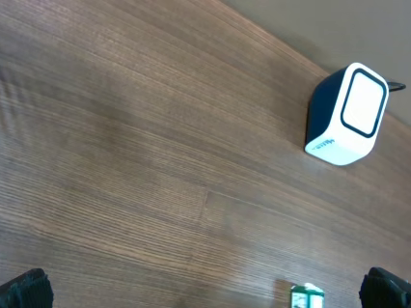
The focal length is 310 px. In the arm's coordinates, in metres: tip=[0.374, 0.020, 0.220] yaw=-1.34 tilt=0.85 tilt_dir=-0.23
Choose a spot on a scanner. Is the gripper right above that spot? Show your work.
Scanner: at (344, 115)
Where the gripper would land: (94, 270)
Error right in the picture: about 0.289 m
Error up in the picture: about 0.200 m
Picture right, in the arm's axes = (cos(yaw), sin(yaw)) = (cos(-1.34), sin(-1.34)) = (0.229, -0.973)
Picture up, in the arm's axes = (-sin(yaw), cos(yaw)) = (0.973, 0.229)
Move = error right * picture right + error up * picture up = 0.289 * (0.229, -0.973) + 0.200 * (0.973, 0.229) = (0.261, -0.235) m
Target = tip + move = (0.374, 0.020) + (0.261, -0.235) = (0.635, -0.215) m
Length of the move = sqrt(0.261^2 + (-0.235)^2) = 0.351 m
Lined up (within 0.02 m)? 0.351 >= 0.02, so no
